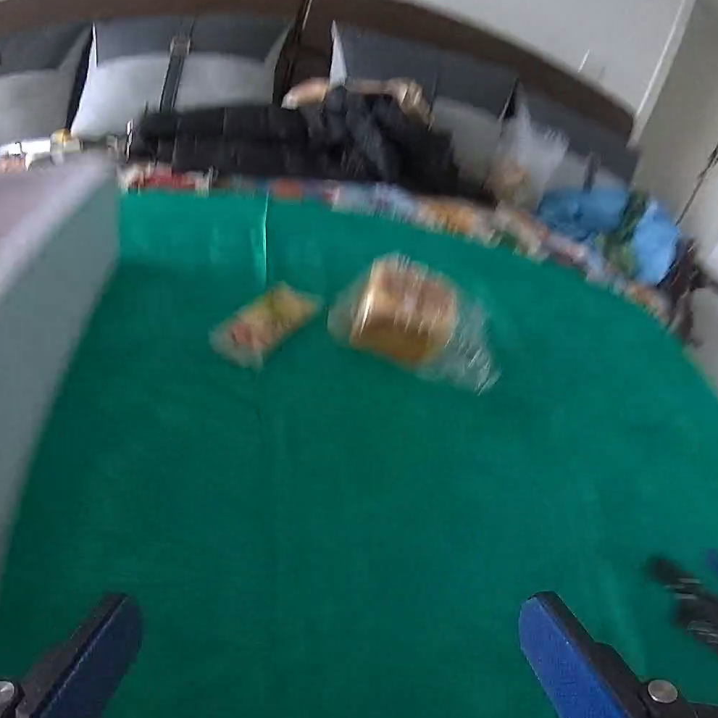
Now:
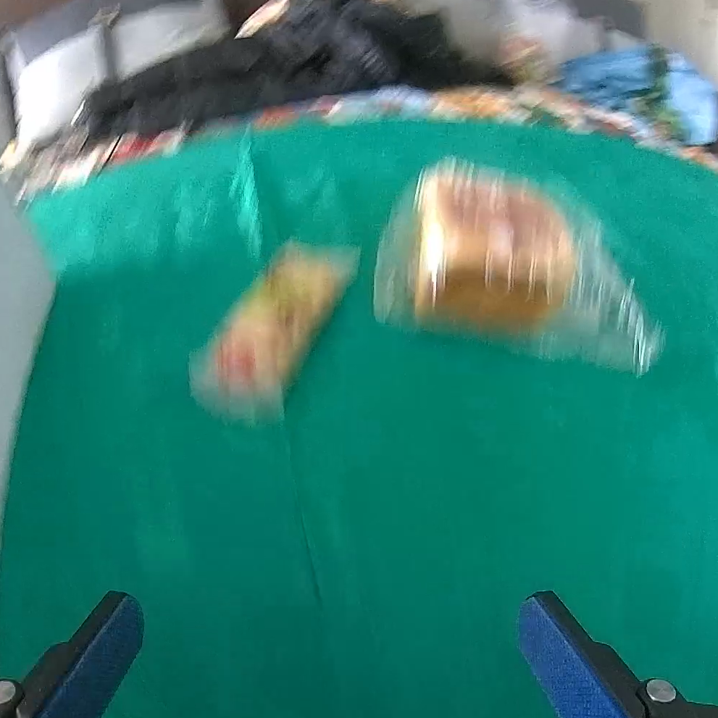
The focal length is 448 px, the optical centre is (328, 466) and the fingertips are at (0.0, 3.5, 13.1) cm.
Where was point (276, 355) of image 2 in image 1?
[265, 338]
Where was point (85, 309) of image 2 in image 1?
[139, 284]
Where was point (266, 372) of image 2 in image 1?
[258, 344]
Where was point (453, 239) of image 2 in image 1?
[380, 299]
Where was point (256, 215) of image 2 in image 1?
[265, 258]
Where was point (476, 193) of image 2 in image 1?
[406, 276]
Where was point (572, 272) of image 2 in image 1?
[448, 329]
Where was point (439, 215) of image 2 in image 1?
[377, 285]
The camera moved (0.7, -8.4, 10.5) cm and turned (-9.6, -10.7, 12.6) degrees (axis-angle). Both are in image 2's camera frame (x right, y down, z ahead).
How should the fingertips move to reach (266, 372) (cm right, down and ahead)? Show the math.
Same point in image 1: (258, 344)
Lens distortion: small
Corrected for the turn = (258, 344) rotated by (9.6, 10.7, -12.6) degrees = (306, 272)
Parallax in y = 272 - 372 = -100 px
Pixels from centre = 272 - 466 = -194 px
Depth = (focal length * move down - pixels from centre * move ahead) / parallax = (448 * (-8.4) - (-194) * 10.5) / (-100) = (-3763.2 - (-2037)) / (-100) = -1726.2 / (-100) = 17.3 cm
Right of the camera = (x - centre x) * depth / focal length = (266 - 328) * 17.3 / 448 = -2.4 cm
Down from the camera = (y - centre y) * depth / focal length = (372 - 466) * 17.3 / 448 = -3.6 cm
Offset = (right, down, depth) - fingertips = (-2.4, -3.6, 17.3) - (0.0, 3.5, 13.1) = (-2.4, -7.1, 4.2) cm
Between the fingers? no
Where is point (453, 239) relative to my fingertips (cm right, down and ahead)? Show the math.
Same point in image 1: (380, 299)
Lens distortion: too large to triangulate
Estimated depth: about 15.5 cm
Right of the camera: about 4.9 cm
Down from the camera: about -8.9 cm
Offset = (right, down, depth) - fingertips = (4.9, -8.9, 15.5) - (0.0, 3.5, 13.1) = (4.9, -12.4, 2.4) cm
Between the fingers? no
